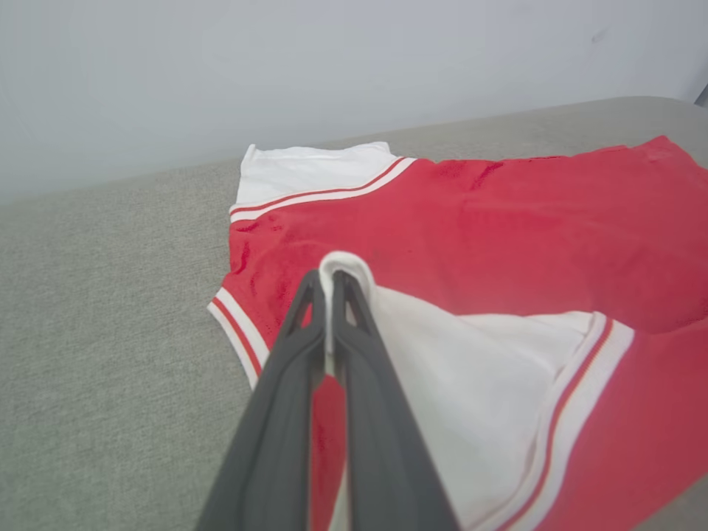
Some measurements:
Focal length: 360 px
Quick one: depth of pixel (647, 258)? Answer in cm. 25.1 centimetres
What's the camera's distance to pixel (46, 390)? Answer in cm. 17.6 centimetres
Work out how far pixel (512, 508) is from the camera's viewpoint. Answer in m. 0.156 metres
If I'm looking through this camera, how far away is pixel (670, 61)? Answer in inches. 29.3 inches
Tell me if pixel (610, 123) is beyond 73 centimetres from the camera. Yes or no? No
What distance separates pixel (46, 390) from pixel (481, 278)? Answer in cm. 25.5 centimetres
